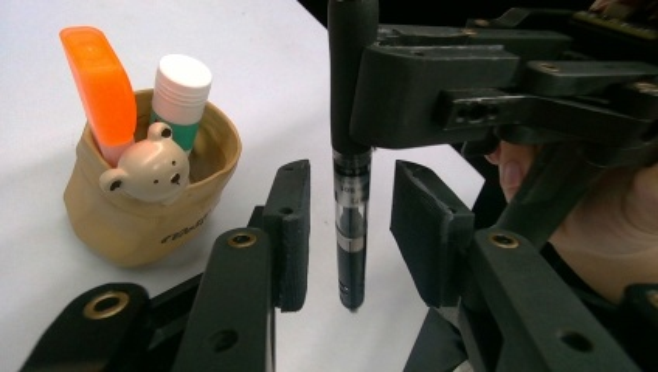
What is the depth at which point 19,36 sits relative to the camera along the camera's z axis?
24.7 cm

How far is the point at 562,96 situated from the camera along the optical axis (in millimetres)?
83

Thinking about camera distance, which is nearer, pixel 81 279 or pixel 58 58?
pixel 81 279

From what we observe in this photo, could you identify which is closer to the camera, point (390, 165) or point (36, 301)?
point (36, 301)

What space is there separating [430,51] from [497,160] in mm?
105

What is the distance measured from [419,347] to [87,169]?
263mm

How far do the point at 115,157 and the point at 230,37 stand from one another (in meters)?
0.28

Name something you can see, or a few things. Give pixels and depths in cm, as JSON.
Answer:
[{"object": "highlighter", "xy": [101, 92], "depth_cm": 11.8}, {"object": "pen holder", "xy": [146, 208], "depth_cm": 15.6}]

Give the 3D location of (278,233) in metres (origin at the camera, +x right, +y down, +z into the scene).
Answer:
(-0.012, 0.011, 0.079)

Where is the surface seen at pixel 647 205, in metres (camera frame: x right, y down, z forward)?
(0.105, 0.006, 0.110)

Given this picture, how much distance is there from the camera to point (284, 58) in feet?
1.34

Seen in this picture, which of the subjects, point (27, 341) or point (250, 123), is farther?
point (250, 123)

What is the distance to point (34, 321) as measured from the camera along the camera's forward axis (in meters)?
0.17

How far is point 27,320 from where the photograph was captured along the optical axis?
0.17 m

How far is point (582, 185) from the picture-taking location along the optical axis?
10.6 centimetres

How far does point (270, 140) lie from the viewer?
0.32 meters

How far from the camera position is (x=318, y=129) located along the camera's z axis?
0.37m

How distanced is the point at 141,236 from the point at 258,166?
0.440ft
